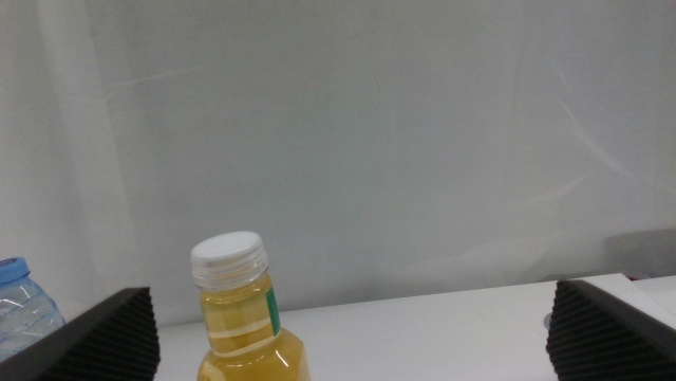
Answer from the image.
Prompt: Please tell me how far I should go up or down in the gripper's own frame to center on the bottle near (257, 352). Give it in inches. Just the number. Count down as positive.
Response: 3.6

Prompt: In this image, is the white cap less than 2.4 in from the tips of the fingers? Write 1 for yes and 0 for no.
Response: 0

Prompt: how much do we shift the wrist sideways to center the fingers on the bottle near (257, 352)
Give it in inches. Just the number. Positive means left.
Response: 1.9

